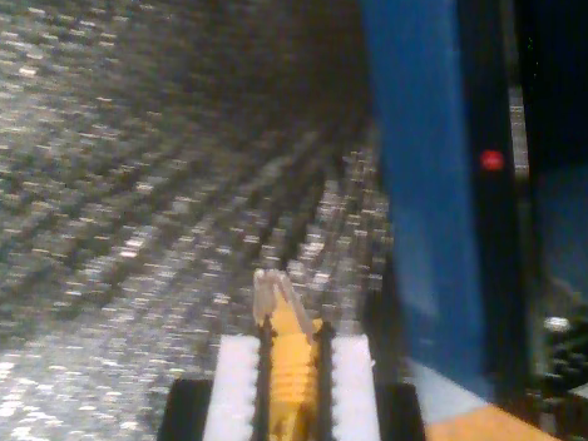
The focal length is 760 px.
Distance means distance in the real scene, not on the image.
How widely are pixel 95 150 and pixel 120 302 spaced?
0.202ft

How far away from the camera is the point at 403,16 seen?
1.307ft

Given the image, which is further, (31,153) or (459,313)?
(459,313)

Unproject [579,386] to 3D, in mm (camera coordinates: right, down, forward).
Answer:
(154, 89, 416)

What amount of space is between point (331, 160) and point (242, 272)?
65 mm

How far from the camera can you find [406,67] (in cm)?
40.7

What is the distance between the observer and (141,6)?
30.2 cm

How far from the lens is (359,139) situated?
35.1 cm

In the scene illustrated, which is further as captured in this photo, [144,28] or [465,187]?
[465,187]

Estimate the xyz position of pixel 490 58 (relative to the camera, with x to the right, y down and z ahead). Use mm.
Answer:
(100, -82, 385)

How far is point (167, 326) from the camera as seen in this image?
1.041 ft

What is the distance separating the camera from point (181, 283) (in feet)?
1.05

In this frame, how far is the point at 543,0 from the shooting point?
1.233 ft

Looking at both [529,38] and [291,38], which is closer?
[291,38]

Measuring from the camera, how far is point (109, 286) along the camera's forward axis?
1.007 feet

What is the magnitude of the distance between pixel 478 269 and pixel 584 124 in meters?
0.10

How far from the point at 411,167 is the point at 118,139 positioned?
0.18m

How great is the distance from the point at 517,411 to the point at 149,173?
24.6cm

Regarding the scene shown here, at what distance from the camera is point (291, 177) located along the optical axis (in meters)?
0.34

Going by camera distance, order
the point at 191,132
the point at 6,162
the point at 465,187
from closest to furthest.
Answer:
1. the point at 6,162
2. the point at 191,132
3. the point at 465,187

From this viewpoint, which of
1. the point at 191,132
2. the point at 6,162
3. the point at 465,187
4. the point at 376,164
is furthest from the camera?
the point at 465,187

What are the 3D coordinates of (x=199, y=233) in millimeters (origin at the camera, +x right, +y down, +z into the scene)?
(-40, 6, 322)
